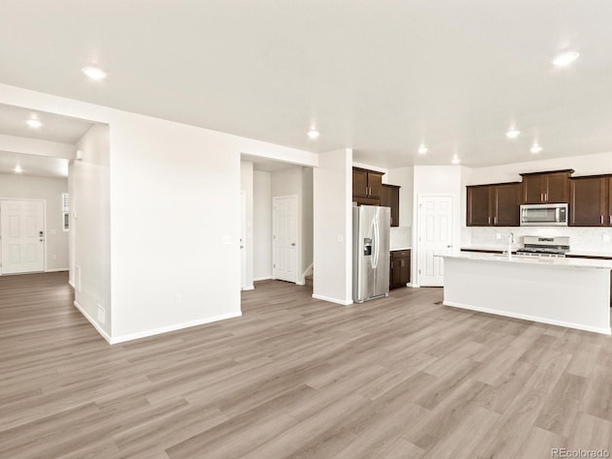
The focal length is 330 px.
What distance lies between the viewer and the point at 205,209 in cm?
473

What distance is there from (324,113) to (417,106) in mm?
1070

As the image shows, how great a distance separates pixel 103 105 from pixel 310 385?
3.75m

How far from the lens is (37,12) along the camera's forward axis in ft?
6.89

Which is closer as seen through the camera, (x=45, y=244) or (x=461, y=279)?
(x=461, y=279)

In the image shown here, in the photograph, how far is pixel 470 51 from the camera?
2562 millimetres

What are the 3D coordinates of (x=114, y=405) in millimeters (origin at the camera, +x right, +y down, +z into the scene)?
(-1534, 1409, 2657)

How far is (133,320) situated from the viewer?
4.10m

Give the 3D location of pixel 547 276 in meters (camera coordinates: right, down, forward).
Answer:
(3.52, 0.68, 4.87)

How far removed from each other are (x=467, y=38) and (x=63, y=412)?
13.5 feet

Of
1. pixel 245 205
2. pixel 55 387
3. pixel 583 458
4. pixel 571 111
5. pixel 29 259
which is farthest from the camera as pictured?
pixel 29 259

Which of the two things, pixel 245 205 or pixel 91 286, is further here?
pixel 245 205

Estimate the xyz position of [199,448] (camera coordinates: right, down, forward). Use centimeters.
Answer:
(-69, 142, 215)

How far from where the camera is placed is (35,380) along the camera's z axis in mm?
3073

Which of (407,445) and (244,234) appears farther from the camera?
(244,234)

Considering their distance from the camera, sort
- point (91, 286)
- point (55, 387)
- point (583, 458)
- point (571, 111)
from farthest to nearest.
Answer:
point (91, 286) > point (571, 111) > point (55, 387) > point (583, 458)

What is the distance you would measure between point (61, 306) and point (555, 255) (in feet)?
29.6

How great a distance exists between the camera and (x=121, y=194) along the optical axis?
13.0ft

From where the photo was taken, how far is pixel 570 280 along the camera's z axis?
467 cm

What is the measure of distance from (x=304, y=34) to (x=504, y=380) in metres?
3.44

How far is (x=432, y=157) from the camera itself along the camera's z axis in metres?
6.65

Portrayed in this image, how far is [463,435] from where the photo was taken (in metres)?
2.31

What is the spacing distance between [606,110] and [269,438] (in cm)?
498
